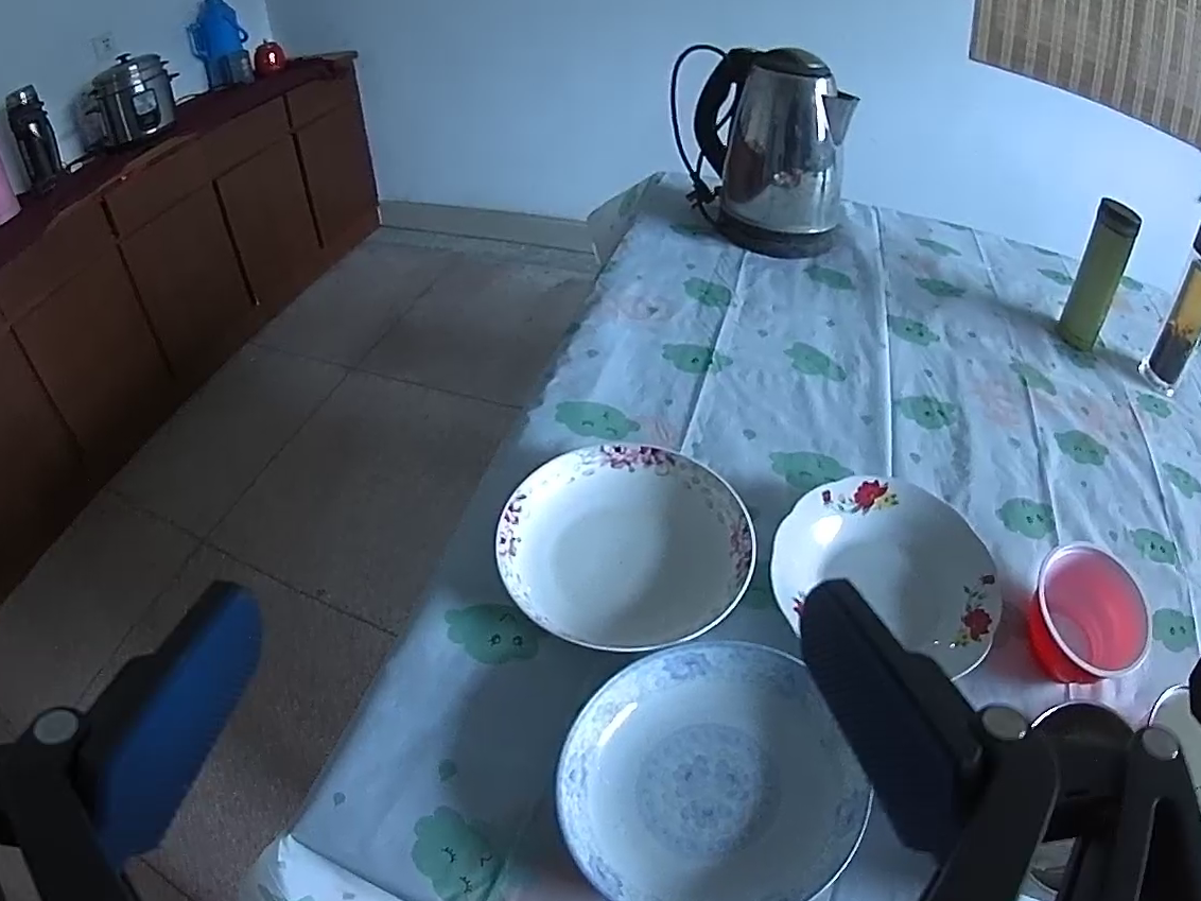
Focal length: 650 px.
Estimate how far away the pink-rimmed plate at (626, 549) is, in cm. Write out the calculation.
Actual size ≈ 17.4 cm
Edge pixels: (495, 548), (752, 548)
Size in pixels = 752 - 495 = 257 px
Depth = focal length × actual size / size in pixels = 650 × 17.4 / 257 = 44.0 cm
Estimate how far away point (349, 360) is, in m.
1.998
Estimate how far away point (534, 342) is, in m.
2.010
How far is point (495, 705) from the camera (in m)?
0.366
